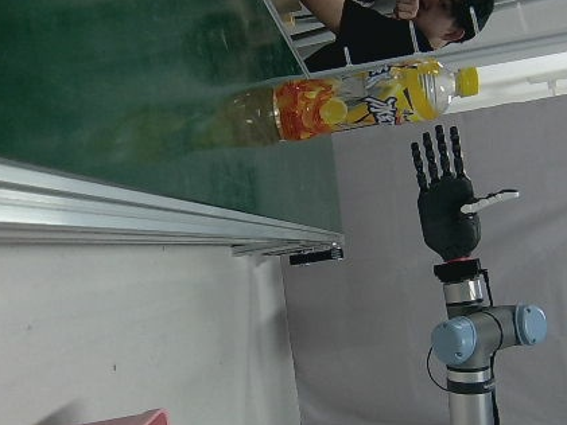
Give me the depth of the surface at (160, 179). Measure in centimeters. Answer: Maybe 33.4 cm.
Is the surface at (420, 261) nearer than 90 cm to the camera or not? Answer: no
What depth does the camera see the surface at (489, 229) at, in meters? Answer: Estimated at 1.534 m.
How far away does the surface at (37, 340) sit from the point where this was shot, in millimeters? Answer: 537 mm.
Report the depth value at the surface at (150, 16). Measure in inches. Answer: The camera is 14.0 in from the surface at (150, 16).
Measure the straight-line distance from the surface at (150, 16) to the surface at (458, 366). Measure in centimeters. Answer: Close to 88.9 cm.
